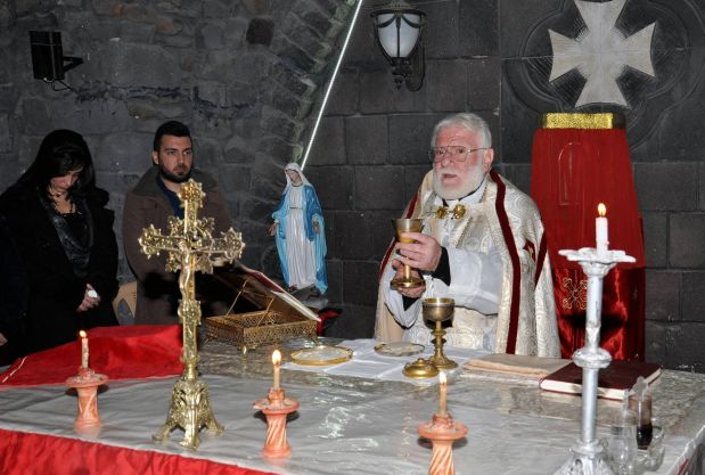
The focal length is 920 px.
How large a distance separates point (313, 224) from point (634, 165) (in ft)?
7.51

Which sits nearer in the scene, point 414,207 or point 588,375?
point 588,375

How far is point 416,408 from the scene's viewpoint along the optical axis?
8.64ft

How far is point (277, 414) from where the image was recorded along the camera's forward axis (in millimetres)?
2188

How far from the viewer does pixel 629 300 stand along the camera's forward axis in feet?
17.2

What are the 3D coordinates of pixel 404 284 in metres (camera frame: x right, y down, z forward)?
(0.18, 0.16, 3.22)

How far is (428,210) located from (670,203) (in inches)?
88.4

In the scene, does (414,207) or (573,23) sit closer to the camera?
(414,207)

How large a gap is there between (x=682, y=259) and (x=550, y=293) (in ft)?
6.82

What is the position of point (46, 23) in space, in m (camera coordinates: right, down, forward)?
(-2.11, -1.47, 6.32)

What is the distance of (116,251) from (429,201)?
1815 mm

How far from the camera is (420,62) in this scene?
6.61 m

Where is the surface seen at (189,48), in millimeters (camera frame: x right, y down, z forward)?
(-1180, -1370, 6652)

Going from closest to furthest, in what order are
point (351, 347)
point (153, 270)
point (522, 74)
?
point (351, 347)
point (153, 270)
point (522, 74)

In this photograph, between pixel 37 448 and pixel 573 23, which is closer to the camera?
pixel 37 448

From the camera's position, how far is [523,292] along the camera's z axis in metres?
4.00

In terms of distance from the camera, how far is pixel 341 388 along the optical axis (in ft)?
9.39

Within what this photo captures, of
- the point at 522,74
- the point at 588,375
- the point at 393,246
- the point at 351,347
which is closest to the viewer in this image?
the point at 588,375

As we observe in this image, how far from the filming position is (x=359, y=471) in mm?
2127

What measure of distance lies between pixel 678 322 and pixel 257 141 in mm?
3241

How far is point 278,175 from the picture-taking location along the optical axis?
7031mm

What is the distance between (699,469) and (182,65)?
503cm

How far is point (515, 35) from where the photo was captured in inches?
247
